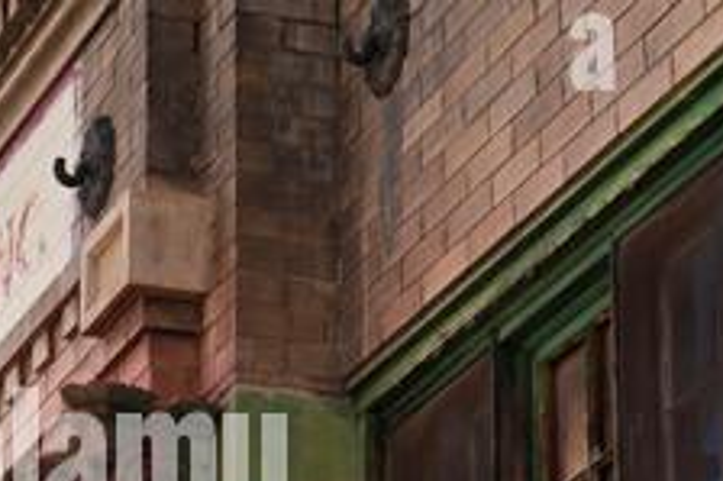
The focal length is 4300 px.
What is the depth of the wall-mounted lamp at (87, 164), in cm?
1538.3
